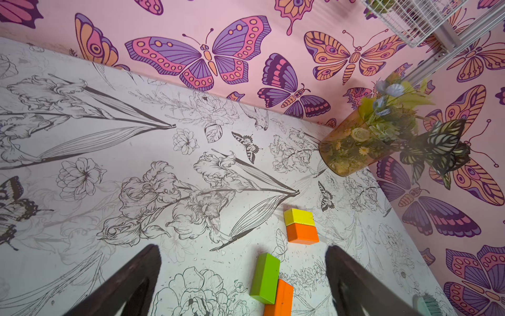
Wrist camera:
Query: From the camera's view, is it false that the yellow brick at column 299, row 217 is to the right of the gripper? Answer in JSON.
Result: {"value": "no"}
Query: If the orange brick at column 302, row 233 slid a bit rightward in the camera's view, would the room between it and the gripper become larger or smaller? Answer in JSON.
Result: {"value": "larger"}
